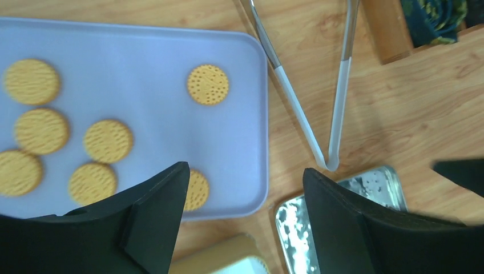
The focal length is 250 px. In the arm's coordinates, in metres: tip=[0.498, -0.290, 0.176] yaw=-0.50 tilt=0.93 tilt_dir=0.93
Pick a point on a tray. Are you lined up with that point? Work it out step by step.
Tray: pixel (123, 65)
Where the gripper would land if lowered vertically: (222, 159)
Gap right in the image ~ -0.116 m
Gap up in the image ~ 0.105 m
Image right, in the arm's axes = (cos(yaw), sin(yaw)) = (cos(-0.50), sin(-0.50)) = (0.878, -0.479)
Image up, in the arm's axes = (-sin(yaw), cos(yaw)) = (0.479, 0.878)
Move = gap right * image right + gap up * image up = -0.116 * (0.878, -0.479) + 0.105 * (0.479, 0.878) = (-0.052, 0.148) m
Target = tip + move = (0.498, -0.290) + (-0.052, 0.148) = (0.446, -0.142) m
Length of the move = sqrt((-0.052)**2 + 0.148**2) = 0.157 m
Lined up (within 0.02 m)? 0.157 >= 0.02, so no
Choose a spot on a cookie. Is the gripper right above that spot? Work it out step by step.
Cookie: pixel (207, 84)
Where the gripper would land if lowered vertically: (222, 159)
Gap right in the image ~ -0.021 m
Gap up in the image ~ 0.088 m
Image right, in the arm's axes = (cos(yaw), sin(yaw)) = (cos(-0.50), sin(-0.50)) = (0.878, -0.479)
Image up, in the arm's axes = (-sin(yaw), cos(yaw)) = (0.479, 0.878)
Move = gap right * image right + gap up * image up = -0.021 * (0.878, -0.479) + 0.088 * (0.479, 0.878) = (0.024, 0.087) m
Target = tip + move = (0.498, -0.290) + (0.024, 0.087) = (0.522, -0.203) m
Length of the move = sqrt(0.024**2 + 0.087**2) = 0.090 m
Lined up (within 0.02 m)? 0.090 >= 0.02, so no
